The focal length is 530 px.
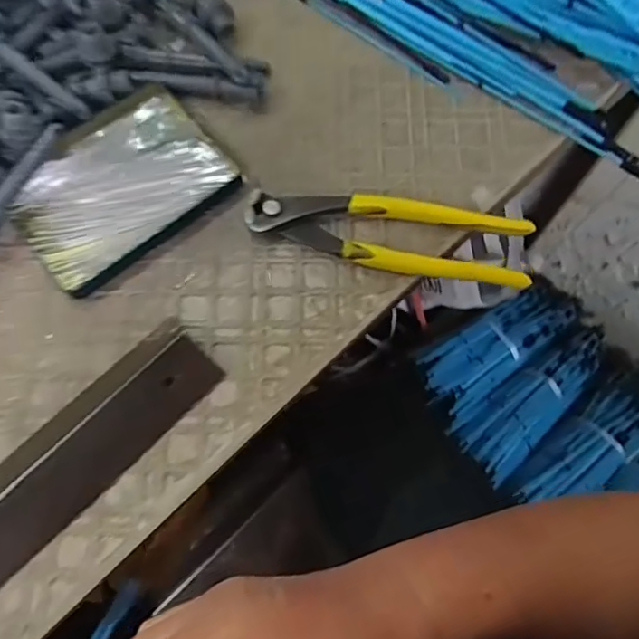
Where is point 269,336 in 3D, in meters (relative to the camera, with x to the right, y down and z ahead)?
(-0.029, 0.010, 0.304)

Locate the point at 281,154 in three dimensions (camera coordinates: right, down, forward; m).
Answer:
(-0.024, -0.106, 0.343)

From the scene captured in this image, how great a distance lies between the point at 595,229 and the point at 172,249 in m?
0.785

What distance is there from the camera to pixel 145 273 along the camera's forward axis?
314mm

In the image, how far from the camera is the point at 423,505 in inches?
35.62

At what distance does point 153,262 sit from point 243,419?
10.8 centimetres

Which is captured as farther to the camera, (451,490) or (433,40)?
(451,490)

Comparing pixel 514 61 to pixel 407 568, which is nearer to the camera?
pixel 407 568

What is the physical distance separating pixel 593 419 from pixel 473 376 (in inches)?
8.31

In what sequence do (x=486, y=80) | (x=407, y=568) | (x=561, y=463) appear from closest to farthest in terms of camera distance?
(x=407, y=568) → (x=486, y=80) → (x=561, y=463)

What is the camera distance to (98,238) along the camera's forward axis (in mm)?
327

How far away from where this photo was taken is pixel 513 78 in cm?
34.6

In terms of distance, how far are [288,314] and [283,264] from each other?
1.23 inches

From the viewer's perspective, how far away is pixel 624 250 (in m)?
0.846

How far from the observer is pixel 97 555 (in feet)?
0.872

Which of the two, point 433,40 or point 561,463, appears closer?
point 433,40

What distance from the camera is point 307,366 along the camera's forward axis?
0.978ft

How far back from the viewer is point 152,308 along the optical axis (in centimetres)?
30.9

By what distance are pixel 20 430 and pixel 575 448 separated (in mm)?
833

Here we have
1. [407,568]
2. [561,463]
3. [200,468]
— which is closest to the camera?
[407,568]

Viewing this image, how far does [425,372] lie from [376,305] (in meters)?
0.582

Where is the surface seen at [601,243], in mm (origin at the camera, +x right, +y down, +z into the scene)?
(463, -126, 877)

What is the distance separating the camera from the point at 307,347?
301 mm
